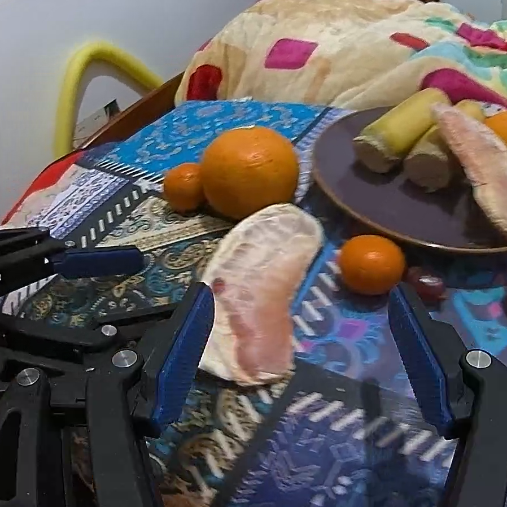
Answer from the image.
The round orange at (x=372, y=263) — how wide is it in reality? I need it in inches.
About 1.3 inches.
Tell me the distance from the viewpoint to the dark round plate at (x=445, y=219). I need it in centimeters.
About 20.7 centimeters.
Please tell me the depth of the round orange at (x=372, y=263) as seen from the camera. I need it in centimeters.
About 16.4 centimeters.
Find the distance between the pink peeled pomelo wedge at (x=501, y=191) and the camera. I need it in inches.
About 6.8 inches.
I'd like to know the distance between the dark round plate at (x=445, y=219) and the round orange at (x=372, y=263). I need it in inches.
About 2.9 inches.
